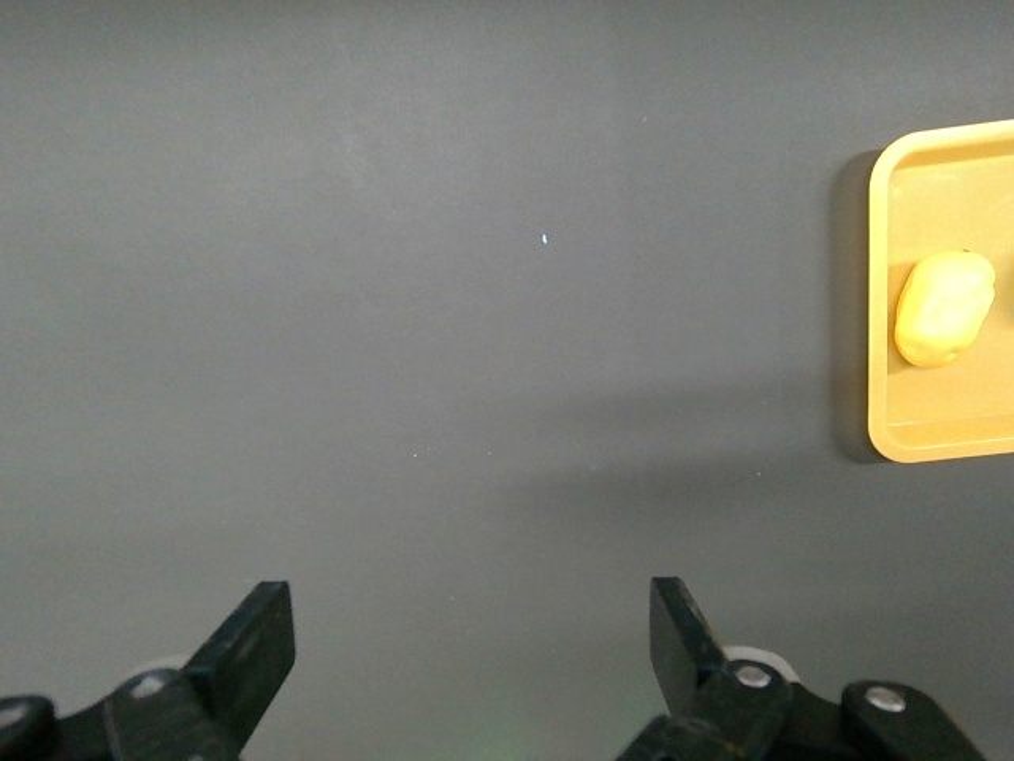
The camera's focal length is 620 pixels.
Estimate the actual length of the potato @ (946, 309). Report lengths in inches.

3.5 inches

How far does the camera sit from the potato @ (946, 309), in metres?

0.456 metres

